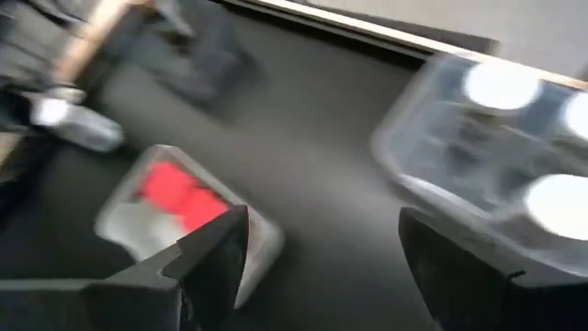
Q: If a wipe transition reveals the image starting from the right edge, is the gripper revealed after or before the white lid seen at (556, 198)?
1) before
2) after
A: 2
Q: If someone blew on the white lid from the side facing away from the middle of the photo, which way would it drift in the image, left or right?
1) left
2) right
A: 1
